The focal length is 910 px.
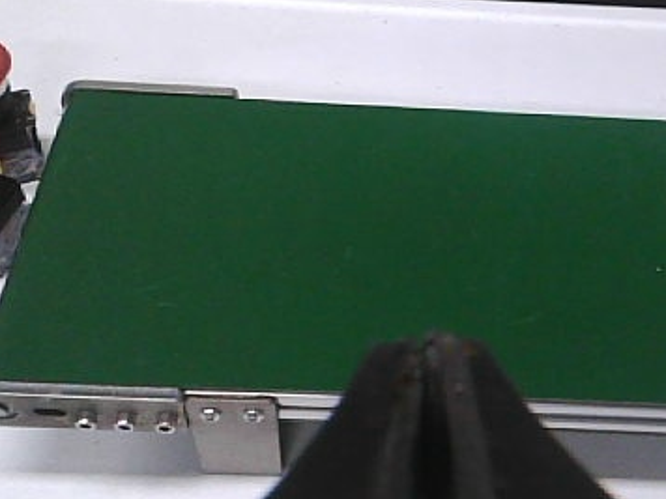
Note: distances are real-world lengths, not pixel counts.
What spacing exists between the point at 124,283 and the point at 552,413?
17.4 cm

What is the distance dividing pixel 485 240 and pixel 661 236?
0.251 feet

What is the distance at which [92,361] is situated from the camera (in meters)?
0.35

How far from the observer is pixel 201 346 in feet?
1.17

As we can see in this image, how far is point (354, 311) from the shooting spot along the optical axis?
0.36 m

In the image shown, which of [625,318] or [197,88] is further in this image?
[197,88]

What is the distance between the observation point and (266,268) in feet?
1.24

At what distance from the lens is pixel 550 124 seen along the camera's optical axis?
42.1 cm

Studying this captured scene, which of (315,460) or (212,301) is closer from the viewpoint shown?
(315,460)

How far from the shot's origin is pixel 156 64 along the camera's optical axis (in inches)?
21.19

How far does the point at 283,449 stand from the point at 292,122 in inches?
5.70

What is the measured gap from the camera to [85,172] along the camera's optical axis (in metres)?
0.41

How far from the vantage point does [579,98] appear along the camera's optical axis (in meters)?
0.53

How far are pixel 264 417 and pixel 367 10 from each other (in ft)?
1.00

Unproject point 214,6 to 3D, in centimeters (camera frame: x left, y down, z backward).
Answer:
(7.3, -15.0, -56.7)

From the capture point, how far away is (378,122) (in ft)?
1.39

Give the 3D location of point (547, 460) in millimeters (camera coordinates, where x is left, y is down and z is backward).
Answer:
(-20, 19, -85)

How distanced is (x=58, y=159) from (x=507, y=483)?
359 mm

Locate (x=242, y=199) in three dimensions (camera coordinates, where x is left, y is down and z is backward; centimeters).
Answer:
(3.9, -2.2, -39.6)

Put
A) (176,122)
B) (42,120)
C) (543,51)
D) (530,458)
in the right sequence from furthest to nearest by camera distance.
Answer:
1. (543,51)
2. (42,120)
3. (176,122)
4. (530,458)

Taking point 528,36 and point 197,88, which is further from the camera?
point 528,36

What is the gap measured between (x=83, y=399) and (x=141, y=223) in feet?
0.26

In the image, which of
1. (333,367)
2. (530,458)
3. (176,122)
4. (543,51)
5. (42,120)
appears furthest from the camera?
(543,51)
